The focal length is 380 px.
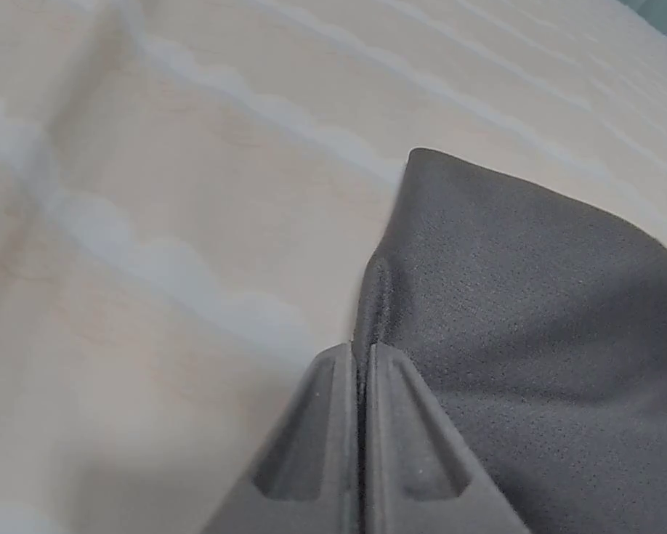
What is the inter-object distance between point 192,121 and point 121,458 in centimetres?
10.4

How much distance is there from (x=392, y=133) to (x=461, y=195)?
0.134ft

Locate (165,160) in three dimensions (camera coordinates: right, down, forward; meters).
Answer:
(-0.055, -0.032, 0.113)

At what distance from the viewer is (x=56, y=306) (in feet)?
0.286

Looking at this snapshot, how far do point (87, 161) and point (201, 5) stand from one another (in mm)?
106

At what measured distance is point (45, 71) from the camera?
4.26 inches

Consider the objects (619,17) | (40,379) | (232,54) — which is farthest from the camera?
(619,17)

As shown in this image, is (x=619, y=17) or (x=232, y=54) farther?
(x=619, y=17)

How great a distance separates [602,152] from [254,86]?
226 millimetres

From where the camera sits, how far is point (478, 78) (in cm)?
19.7

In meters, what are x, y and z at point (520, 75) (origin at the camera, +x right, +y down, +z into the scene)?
(0.132, -0.128, 0.219)

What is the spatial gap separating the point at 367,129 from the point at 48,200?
11.9 centimetres

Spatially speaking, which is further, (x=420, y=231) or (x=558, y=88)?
(x=558, y=88)

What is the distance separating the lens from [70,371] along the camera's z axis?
0.083 meters

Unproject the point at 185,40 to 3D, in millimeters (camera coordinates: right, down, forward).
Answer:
(-66, -94, 137)

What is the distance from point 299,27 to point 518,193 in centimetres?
13.5

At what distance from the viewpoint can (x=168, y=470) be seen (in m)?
0.083

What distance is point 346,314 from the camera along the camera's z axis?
112 mm

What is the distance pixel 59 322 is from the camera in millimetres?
86

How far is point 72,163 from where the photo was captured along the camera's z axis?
0.101m

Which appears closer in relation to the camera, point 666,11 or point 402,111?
point 402,111

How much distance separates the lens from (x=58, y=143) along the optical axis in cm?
10.2

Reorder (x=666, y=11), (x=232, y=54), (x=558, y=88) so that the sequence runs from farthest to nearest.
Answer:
(x=666, y=11) > (x=558, y=88) > (x=232, y=54)
